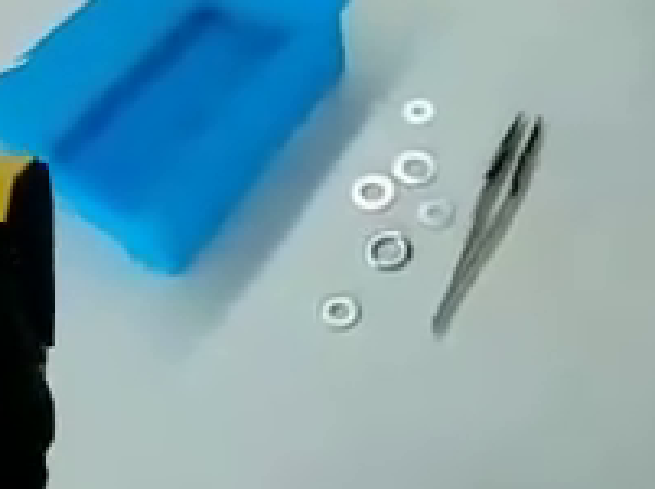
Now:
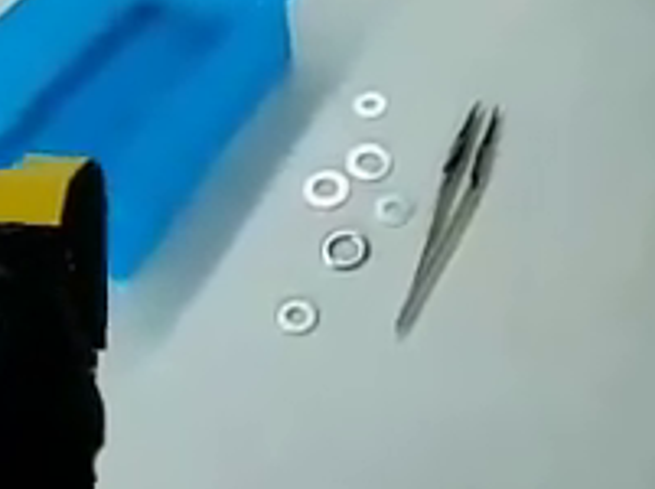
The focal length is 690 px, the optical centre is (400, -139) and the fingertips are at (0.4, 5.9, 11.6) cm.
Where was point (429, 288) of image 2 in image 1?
[466, 289]
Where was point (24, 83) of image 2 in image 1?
[87, 86]
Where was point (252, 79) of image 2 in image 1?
[306, 86]
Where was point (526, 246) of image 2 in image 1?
[568, 250]
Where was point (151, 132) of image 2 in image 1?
[209, 135]
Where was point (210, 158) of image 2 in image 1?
[263, 161]
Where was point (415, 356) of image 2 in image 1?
[454, 355]
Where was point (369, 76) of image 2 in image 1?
[419, 85]
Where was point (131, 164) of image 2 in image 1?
[187, 166]
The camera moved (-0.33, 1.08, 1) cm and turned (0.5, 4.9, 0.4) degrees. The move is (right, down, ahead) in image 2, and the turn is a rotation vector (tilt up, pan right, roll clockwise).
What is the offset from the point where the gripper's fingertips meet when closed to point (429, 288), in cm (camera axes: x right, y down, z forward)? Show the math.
Match in image 1: (466, 289)
Lens distortion: too large to triangulate
Estimated depth ≈ 22.3 cm
Right of the camera ≈ 1.1 cm
Down from the camera ≈ 16.1 cm
Offset = (right, down, depth) − fingertips = (1.1, 16.1, 22.3) − (0.4, 5.9, 11.6) = (0.7, 10.2, 10.7) cm
Between the fingers? no
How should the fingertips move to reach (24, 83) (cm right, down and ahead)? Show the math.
Match in image 1: (87, 86)
Lens distortion: too large to triangulate
Estimated depth ≈ 29.5 cm
Right of the camera ≈ -18.8 cm
Down from the camera ≈ 11.1 cm
Offset = (right, down, depth) − fingertips = (-18.8, 11.1, 29.5) − (0.4, 5.9, 11.6) = (-19.2, 5.2, 17.9) cm
Between the fingers? no
